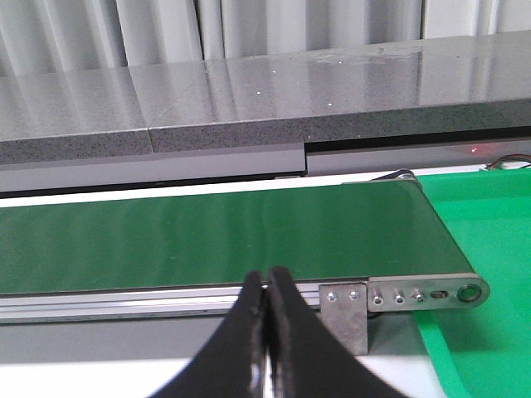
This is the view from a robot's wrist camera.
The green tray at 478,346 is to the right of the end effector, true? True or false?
True
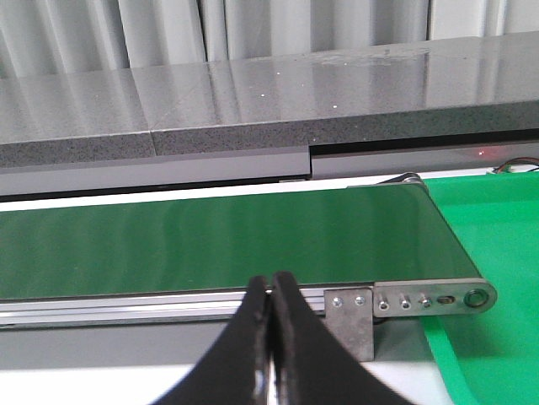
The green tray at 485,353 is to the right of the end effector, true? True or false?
True
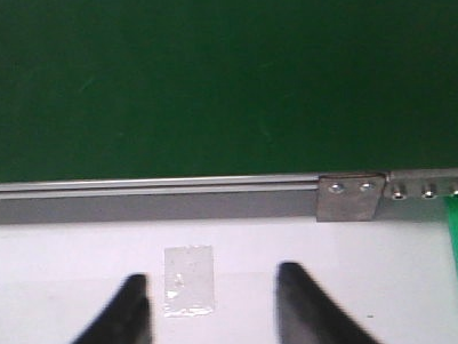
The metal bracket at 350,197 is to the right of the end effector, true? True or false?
True
